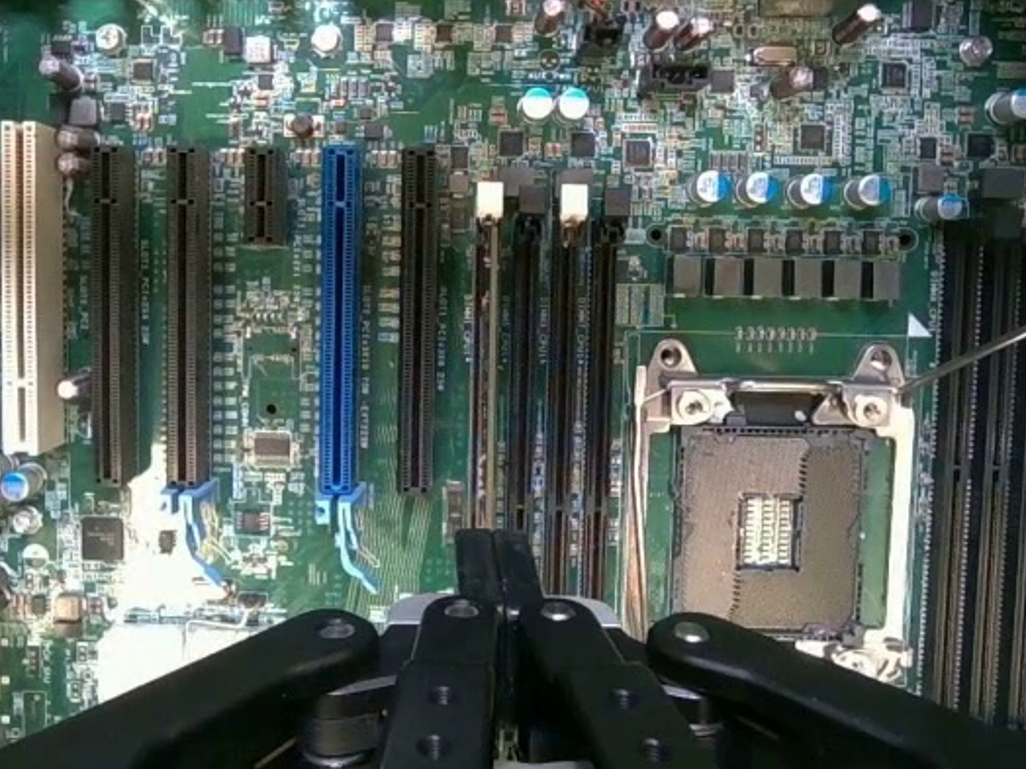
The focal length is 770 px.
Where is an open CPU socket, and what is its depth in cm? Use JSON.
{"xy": [780, 525], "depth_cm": 20.6}
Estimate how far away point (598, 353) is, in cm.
20.5
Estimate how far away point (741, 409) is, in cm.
20.4
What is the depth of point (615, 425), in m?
0.21
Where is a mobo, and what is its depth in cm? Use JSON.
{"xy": [296, 407], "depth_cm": 21.0}
